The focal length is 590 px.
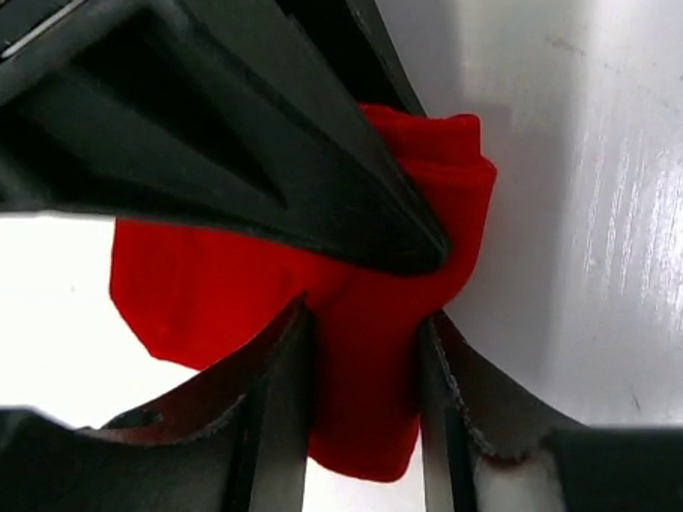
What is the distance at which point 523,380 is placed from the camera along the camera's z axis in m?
0.148

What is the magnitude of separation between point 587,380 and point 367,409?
0.056 metres

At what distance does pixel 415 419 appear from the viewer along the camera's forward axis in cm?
13.6

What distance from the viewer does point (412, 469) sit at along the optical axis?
167 millimetres

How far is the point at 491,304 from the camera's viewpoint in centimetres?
14.7

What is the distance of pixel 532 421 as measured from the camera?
0.074 m

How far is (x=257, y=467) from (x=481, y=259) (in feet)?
0.284

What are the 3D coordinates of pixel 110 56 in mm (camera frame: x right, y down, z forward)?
(-34, -30, 89)

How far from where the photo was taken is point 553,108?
0.130 meters

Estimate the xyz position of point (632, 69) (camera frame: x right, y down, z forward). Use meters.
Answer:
(0.063, -0.041, 0.121)

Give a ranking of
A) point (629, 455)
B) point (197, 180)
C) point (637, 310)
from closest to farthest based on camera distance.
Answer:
point (629, 455) < point (197, 180) < point (637, 310)

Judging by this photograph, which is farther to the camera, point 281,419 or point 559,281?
point 559,281

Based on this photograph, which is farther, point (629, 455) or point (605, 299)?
point (605, 299)

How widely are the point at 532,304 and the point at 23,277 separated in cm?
17.1

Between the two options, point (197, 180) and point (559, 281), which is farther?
point (559, 281)

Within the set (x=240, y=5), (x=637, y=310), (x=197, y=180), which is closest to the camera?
(x=240, y=5)

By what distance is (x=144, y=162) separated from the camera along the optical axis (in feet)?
0.347

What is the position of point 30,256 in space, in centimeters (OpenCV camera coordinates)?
(-10.5, 0.0, 20.7)

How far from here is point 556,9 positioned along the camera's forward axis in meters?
0.125

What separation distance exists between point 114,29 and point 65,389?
0.168 metres

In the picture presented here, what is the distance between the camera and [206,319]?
16.9 cm

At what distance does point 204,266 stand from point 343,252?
5.7 cm
